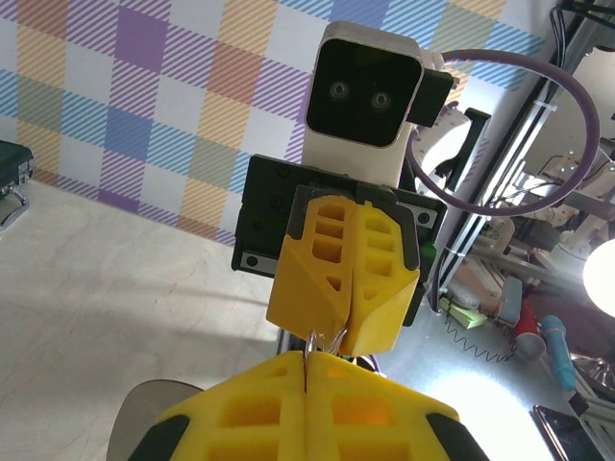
Find the distance between the spot at column 49, row 160 and the camera. In cm, please. Reply in plain English.
Answer: Seen from the camera, the spot at column 49, row 160 lies at a depth of 77.6 centimetres.
So how far away from us is the spot at column 383, row 242 in this picture, in cm? Reply in plain English.
Answer: From where the picture was taken, the spot at column 383, row 242 is about 14.4 centimetres away.
Which of the spot at column 20, row 382 and the spot at column 503, row 328 is at the greater distance from the camera? Reply in plain English.
Answer: Comparing how far the spot at column 20, row 382 and the spot at column 503, row 328 are from the camera, the farther is the spot at column 503, row 328.
